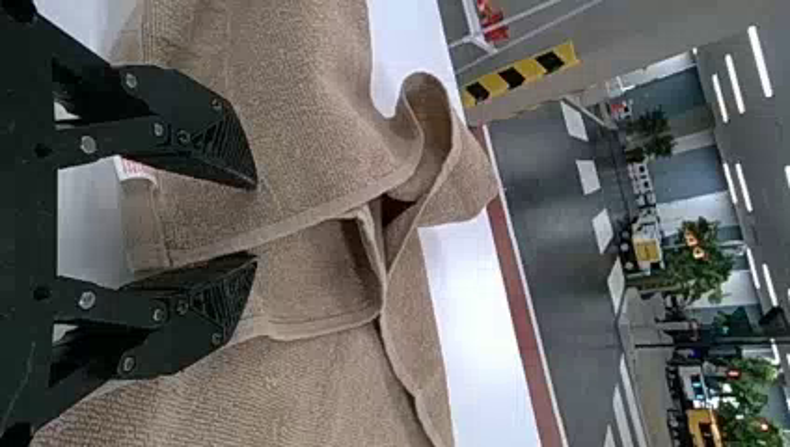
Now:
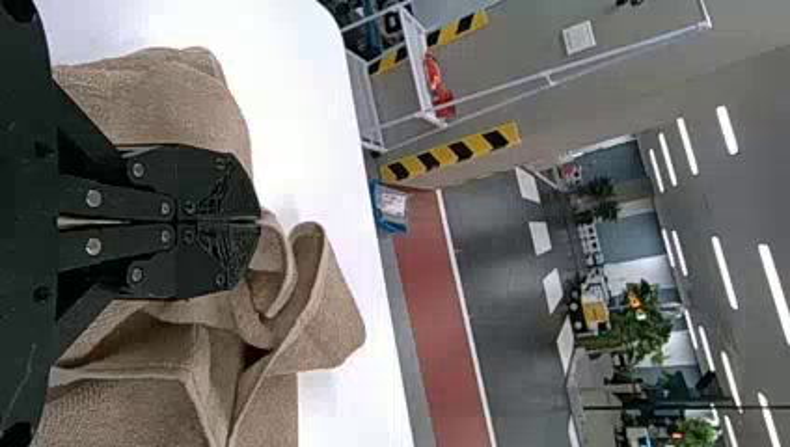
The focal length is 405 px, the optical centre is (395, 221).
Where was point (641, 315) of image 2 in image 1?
[699, 253]
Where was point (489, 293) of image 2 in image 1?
[536, 234]
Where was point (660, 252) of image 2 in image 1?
[720, 188]
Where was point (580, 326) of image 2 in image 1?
[631, 267]
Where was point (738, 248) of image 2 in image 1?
out of view
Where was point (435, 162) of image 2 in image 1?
[484, 93]
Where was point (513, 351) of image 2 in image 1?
[564, 289]
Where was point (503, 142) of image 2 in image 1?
[559, 63]
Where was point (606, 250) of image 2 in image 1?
[658, 189]
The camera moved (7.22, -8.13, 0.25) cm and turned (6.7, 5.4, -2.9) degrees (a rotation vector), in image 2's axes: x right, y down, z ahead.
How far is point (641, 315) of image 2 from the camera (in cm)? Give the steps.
Same point in image 1: (699, 253)
Lens distortion: small
Without the rotation = (699, 253) rotated by (-6.7, -5.4, 2.9) degrees = (645, 312)
Disparity in x = 645 - 641 = 4 px, too small to triangulate
Depth by eye ~ 789.3 cm
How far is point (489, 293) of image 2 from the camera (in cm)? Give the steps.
Same point in image 1: (536, 234)
Lens distortion: small
Without the rotation = (536, 234) rotated by (-6.7, -5.4, 2.9) degrees = (494, 287)
Disparity in y = 287 - 293 = -6 px, too small to triangulate
Depth by eye ~ 371.9 cm
